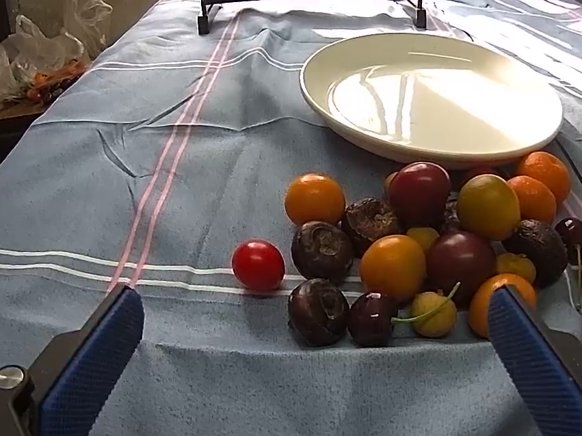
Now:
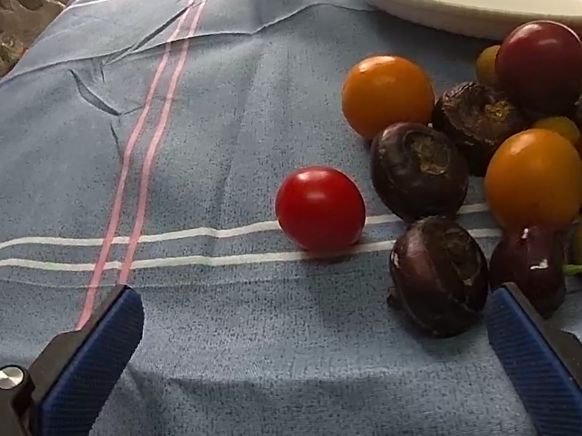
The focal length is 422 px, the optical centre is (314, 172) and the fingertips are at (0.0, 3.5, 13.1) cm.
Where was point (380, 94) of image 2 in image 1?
[308, 200]
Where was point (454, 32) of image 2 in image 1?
[378, 155]
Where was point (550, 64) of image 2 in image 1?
[424, 193]
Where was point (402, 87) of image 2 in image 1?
[324, 197]
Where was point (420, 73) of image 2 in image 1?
[338, 189]
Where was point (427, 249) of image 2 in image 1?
[308, 294]
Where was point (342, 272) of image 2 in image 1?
[266, 304]
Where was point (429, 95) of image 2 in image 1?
[342, 203]
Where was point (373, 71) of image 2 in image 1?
[308, 184]
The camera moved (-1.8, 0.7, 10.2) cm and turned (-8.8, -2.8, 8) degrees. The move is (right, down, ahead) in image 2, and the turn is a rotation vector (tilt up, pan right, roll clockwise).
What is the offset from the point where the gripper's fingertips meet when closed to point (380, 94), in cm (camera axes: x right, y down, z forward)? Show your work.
In image 1: (308, 200)
Lens distortion: small
Without the rotation = (308, 200) rotated by (8.8, 2.8, -8) degrees = (328, 134)
Parallax in x = 328 - 380 = -52 px
Pixels from centre = 328 - 314 = 14 px
Depth = (focal length * move right - pixels from centre * move ahead) / parallax = (422 * (-1.8) - 14 * 10.2) / (-52) = (-759.6 - 142.8) / (-52) = -902.4 / (-52) = 17.4 cm
Right of the camera = (x - centre x) * depth / focal length = (380 - 314) * 17.4 / 422 = 2.7 cm
Down from the camera = (y - centre y) * depth / focal length = (94 - 172) * 17.4 / 422 = -3.2 cm
From the fingertips = (right, down, depth) - fingertips = (2.7, -3.2, 17.4) - (0.0, 3.5, 13.1) = (2.7, -6.7, 4.3) cm
Would closing now pinch that exact spot? no
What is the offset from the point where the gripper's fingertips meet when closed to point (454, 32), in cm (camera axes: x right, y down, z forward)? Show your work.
In image 1: (378, 155)
Lens distortion: too large to triangulate
Estimated depth ≈ 21.8 cm
Right of the camera ≈ 7.8 cm
Down from the camera ≈ -7.9 cm
From the fingertips = (right, down, depth) - fingertips = (7.8, -7.9, 21.8) - (0.0, 3.5, 13.1) = (7.8, -11.4, 8.7) cm
Would closing now pinch that exact spot? no
